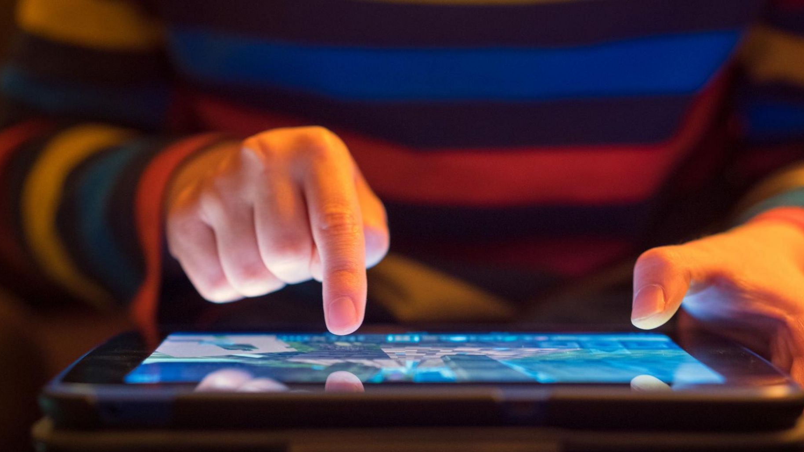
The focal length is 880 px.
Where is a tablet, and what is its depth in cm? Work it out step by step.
Location: (430, 381)
Edge pixels: (52, 381), (802, 392)
Span in pixels = √((802 - 52)² + (392 - 381)²) = 750 px
True span ≈ 24.4 cm
Distance = focal length · true span / span in pixels = 880 · 24.4 / 750 = 28.6 cm
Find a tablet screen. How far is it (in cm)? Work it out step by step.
Location: (427, 360)
Edge pixels: (134, 368), (719, 378)
Span in pixels = √((719 - 134)² + (378 - 368)²) = 585 px
True span ≈ 21.6 cm
Distance = focal length · true span / span in pixels = 880 · 21.6 / 585 = 32.5 cm
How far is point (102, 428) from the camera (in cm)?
27.2
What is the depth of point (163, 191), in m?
0.425
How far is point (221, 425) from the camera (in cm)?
27.1
